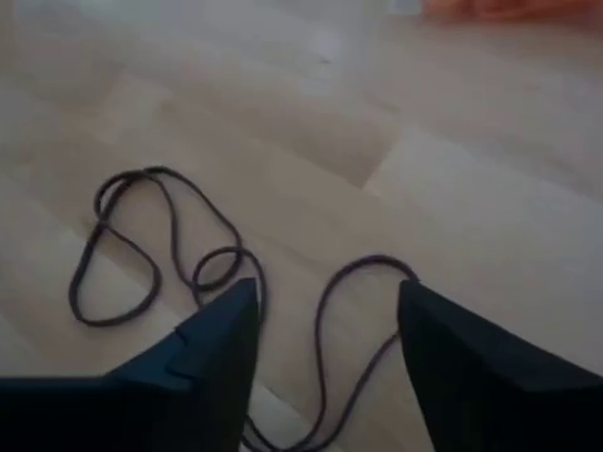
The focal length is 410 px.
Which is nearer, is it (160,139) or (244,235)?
(244,235)

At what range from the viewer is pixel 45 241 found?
177mm

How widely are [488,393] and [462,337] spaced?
0.033 feet

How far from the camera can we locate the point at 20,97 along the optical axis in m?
0.227

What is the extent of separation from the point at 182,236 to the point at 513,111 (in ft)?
0.510

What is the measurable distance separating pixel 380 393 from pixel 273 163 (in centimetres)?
10.4

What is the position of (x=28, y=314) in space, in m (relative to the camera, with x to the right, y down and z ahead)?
(-0.111, 0.036, 0.160)

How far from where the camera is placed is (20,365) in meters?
0.150

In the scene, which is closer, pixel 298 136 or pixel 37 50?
pixel 298 136

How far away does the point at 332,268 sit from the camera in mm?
157

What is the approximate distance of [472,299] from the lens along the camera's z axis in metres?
0.146

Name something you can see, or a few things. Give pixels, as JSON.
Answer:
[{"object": "thin dark band", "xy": [157, 275]}]

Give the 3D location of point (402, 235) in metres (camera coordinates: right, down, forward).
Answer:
(0.039, 0.004, 0.161)

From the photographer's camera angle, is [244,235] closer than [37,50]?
Yes

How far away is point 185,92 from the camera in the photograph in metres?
0.214

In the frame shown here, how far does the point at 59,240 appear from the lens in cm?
17.6

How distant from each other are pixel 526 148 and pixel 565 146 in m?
0.015

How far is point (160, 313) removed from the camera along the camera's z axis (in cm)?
15.5
